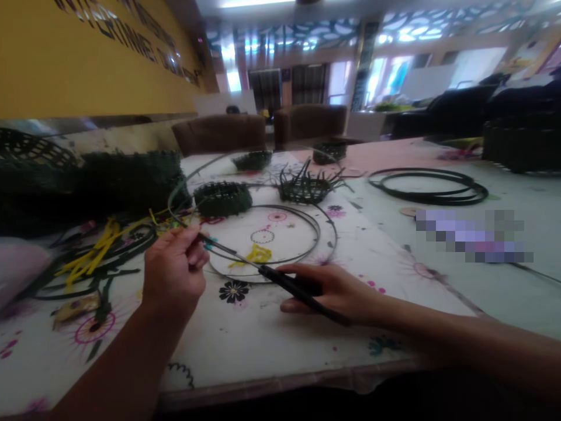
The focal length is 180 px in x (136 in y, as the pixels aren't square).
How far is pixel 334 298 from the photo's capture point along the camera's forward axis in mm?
204

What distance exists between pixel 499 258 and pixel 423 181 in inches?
15.01

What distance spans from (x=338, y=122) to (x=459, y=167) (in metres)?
1.222

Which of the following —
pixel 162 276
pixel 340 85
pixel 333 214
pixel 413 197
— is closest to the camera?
pixel 162 276

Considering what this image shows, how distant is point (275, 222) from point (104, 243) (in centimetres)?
42.1

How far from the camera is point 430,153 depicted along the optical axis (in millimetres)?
909

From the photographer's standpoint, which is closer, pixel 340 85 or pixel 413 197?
pixel 413 197

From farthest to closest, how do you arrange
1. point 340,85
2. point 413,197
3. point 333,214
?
point 340,85 > point 413,197 > point 333,214

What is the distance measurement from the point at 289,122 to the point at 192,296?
1.766 meters

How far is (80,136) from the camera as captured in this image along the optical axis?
0.723 metres

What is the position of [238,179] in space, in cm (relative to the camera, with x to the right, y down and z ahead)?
(-18.7, -17.9, 78.4)

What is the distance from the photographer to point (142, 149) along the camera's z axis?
46.85 inches

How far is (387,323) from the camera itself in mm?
191

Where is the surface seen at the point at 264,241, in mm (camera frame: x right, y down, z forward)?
(-37, 93, 410)

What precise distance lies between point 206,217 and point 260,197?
0.649ft

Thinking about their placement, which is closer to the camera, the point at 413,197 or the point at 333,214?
the point at 333,214

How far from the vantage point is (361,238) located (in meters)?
0.403

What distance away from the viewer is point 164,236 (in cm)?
22.7

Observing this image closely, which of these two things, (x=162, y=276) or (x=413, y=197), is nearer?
(x=162, y=276)

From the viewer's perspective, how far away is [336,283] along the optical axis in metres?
0.211

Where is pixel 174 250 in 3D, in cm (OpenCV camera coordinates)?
(-11.9, 5.9, 19.2)

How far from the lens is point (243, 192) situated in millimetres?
507

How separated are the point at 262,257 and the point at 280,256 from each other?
37 millimetres
